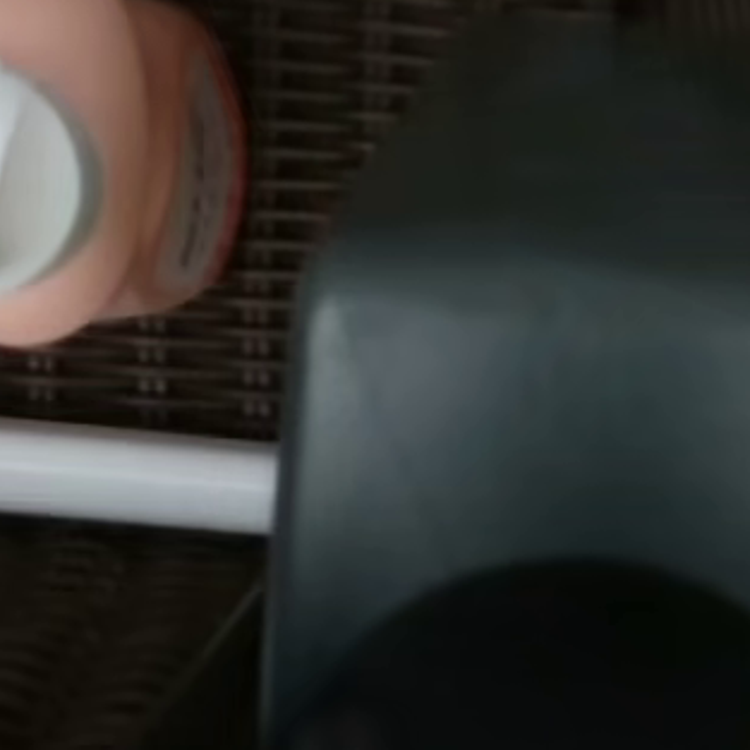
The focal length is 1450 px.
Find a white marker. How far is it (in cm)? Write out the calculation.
Position in the image: (10, 470)
Edge pixels: (3, 511), (12, 420)
Span in the image = √((12 − 3)² + (511 − 420)²) = 91 px
Real span ≈ 1.6 cm
Distance from the camera = focal length × real span / span in the image = 1450 × 1.6 / 91 = 25.5 cm
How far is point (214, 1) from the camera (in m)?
0.278
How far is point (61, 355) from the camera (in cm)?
27.8
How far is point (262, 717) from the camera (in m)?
0.089
